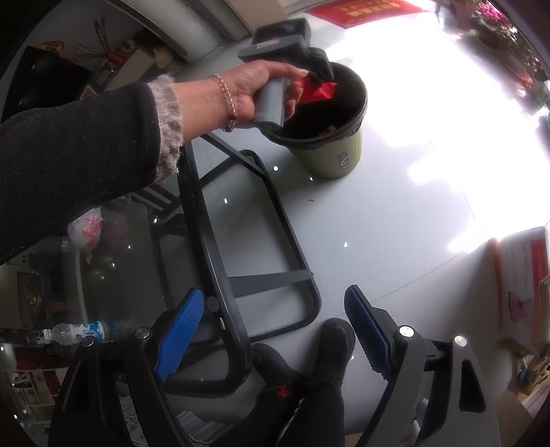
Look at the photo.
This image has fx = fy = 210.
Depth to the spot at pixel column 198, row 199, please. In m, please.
0.291

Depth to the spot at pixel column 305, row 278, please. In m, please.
0.560

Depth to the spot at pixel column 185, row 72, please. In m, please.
1.217

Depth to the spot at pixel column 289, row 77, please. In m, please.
0.194

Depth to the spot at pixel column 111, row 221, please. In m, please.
0.496

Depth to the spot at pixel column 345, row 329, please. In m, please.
0.552

